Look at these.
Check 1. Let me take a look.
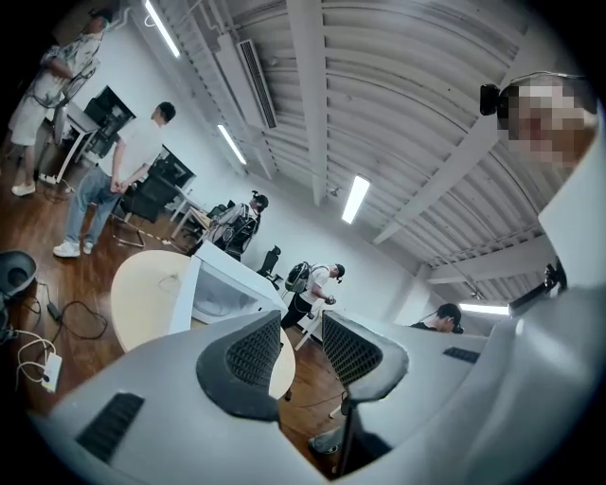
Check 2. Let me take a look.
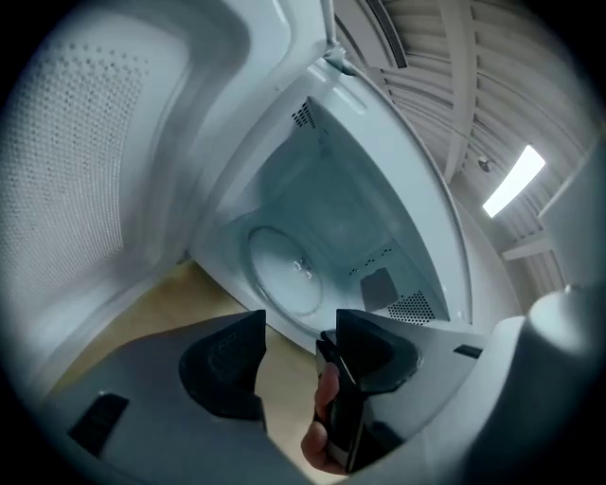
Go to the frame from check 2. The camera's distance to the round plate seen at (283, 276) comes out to 0.24 meters.
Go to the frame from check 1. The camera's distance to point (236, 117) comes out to 2.48 meters.
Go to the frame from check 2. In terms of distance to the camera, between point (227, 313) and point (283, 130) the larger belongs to point (227, 313).
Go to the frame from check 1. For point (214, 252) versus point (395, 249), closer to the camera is point (214, 252).
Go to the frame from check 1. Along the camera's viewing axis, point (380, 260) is 3.17 meters out.
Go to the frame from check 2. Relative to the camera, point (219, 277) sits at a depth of 0.16 meters.
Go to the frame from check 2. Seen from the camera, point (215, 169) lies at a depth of 0.08 meters.
